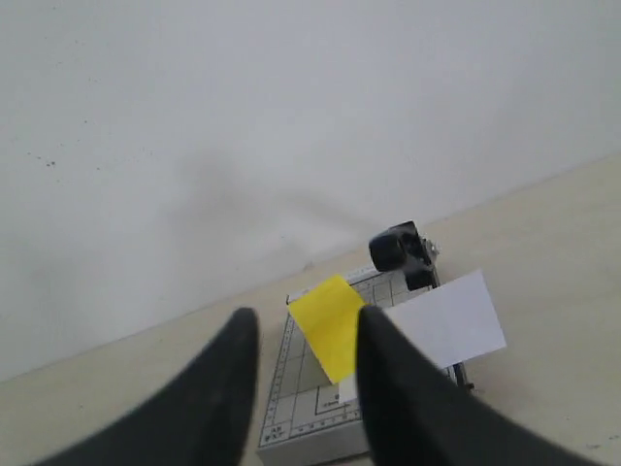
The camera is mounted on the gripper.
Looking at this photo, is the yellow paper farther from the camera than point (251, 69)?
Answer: No
